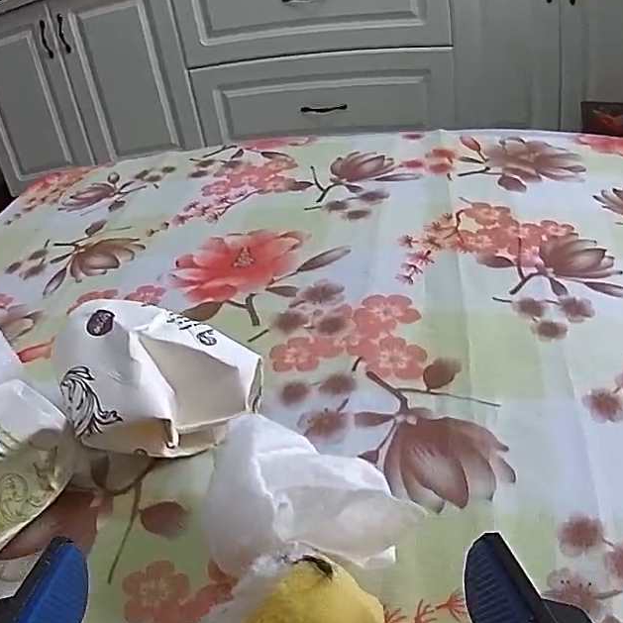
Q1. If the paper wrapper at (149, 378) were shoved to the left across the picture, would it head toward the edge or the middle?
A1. The edge

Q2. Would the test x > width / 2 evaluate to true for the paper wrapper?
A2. No

